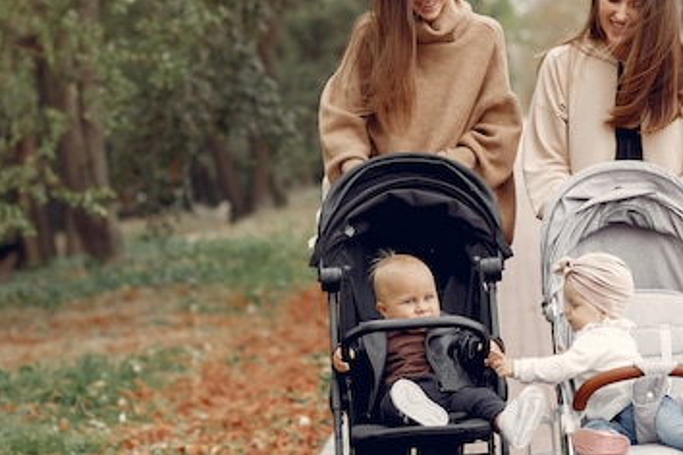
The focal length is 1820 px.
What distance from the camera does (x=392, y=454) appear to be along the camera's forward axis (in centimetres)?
629

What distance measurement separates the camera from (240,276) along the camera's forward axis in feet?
74.4

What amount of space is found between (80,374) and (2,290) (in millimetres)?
12335

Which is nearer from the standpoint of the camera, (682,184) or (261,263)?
(682,184)

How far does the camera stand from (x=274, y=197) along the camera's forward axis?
43352 millimetres

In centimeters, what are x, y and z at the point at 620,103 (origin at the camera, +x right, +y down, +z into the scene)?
(103, -46, 669)

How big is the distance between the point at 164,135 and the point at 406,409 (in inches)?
602

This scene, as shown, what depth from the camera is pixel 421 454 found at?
6322mm

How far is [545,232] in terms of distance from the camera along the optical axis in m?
6.51

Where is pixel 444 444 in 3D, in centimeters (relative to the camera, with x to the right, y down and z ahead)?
(35, 73, 613)

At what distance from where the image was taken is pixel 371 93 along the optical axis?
679cm

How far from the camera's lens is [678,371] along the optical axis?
5.98 metres

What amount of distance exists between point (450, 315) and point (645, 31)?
1.26 m

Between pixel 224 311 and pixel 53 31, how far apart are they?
3416 mm

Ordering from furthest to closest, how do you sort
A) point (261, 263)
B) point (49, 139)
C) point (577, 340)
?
point (261, 263), point (49, 139), point (577, 340)

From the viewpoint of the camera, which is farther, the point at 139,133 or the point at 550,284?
the point at 139,133

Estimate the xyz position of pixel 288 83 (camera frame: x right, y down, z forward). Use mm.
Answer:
(-1184, -3208, 40636)

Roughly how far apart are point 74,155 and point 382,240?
1983 centimetres

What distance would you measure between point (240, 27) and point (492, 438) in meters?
14.8

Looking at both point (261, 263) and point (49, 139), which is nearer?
point (49, 139)

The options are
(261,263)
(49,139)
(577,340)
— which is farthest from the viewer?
(261,263)

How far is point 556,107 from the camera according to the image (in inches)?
268

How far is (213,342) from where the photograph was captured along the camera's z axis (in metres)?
16.1
